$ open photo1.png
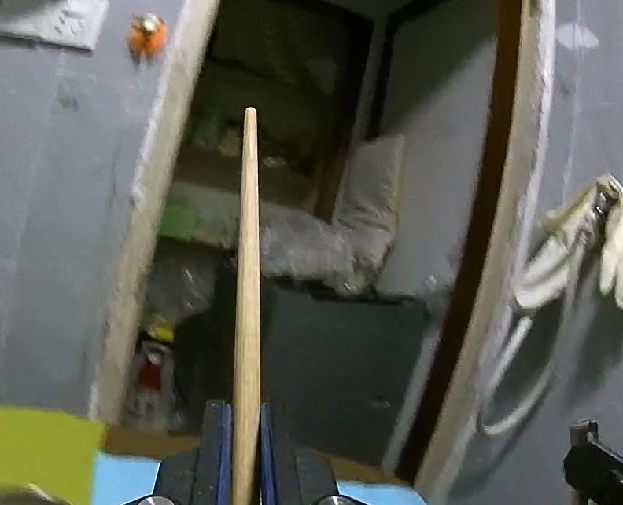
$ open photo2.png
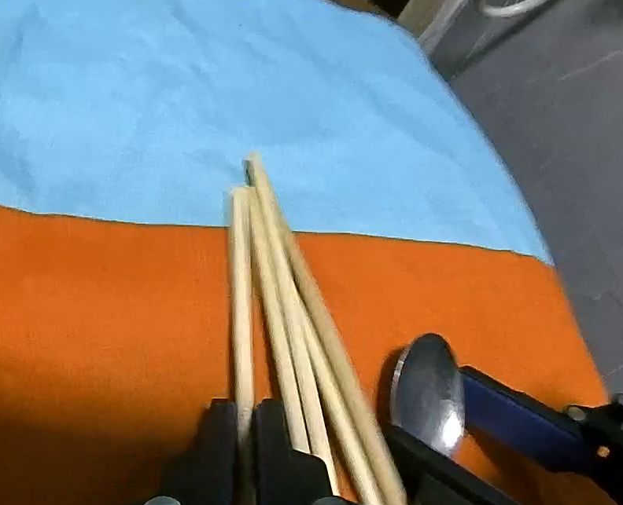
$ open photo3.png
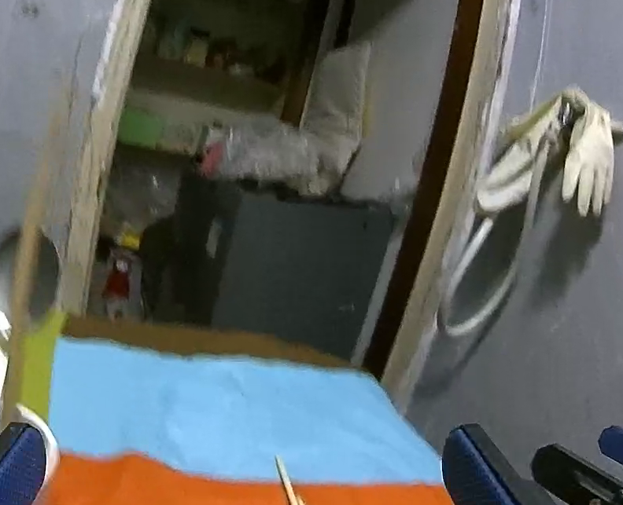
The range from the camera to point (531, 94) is 0.98 meters.
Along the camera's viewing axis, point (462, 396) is 1.03 meters out.
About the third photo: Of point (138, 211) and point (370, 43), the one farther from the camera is point (138, 211).
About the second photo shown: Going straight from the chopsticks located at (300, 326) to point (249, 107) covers 0.10 meters.
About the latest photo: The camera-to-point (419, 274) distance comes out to 1.05 meters.
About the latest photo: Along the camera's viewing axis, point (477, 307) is 1.03 meters out.
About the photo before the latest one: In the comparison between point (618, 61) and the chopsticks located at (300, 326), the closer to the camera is the chopsticks located at (300, 326).
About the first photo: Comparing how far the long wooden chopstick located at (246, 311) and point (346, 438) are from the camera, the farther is point (346, 438).
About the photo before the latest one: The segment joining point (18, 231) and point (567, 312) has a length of 0.24 meters.
